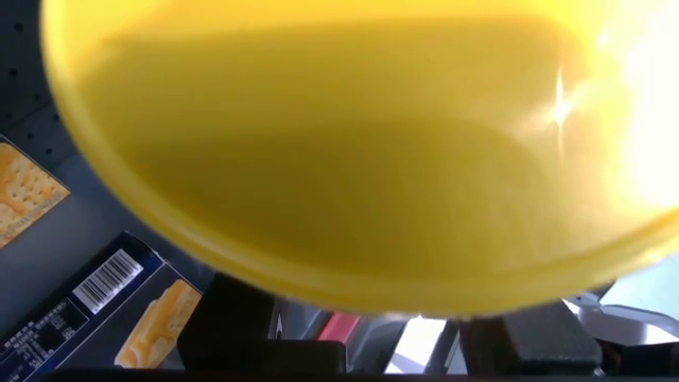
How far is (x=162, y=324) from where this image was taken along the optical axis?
23.3cm

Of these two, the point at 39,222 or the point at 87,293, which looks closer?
the point at 87,293

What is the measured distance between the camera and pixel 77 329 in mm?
185

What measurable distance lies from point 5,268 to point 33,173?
0.08 m

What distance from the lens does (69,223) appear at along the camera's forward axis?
30.0cm

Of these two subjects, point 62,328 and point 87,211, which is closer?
point 62,328

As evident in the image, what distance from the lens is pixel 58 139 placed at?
1.036 feet

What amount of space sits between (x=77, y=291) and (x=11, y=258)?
152 mm

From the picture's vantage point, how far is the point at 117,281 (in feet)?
0.65

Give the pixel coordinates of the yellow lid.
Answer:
[594, 96]

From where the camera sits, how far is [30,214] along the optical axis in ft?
0.94

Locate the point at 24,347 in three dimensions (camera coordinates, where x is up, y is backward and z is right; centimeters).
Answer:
(-8.0, -18.0, -16.5)

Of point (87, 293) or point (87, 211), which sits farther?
point (87, 211)

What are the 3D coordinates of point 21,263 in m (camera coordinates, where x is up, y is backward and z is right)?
(-0.056, -0.282, -0.262)

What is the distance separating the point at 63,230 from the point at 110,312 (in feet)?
0.52

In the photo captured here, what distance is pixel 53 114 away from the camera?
309 millimetres

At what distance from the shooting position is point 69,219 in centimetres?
30.1

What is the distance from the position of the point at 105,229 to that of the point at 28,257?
59 mm
